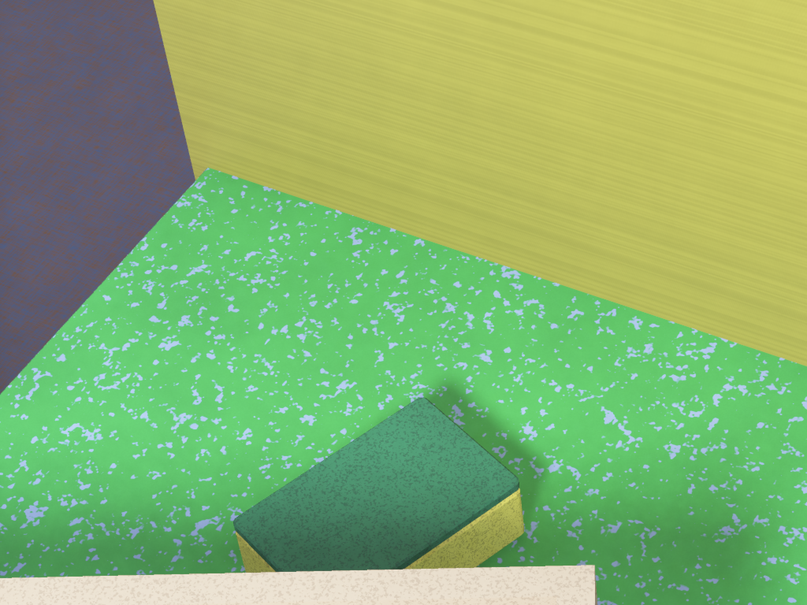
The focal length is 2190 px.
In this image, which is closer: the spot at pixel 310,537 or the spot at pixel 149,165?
the spot at pixel 310,537
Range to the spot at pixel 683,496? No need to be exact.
1.04 m
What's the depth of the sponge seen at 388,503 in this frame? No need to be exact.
1.01 m
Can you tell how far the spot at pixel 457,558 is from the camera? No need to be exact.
1.01 m
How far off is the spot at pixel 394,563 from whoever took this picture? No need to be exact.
0.98 m
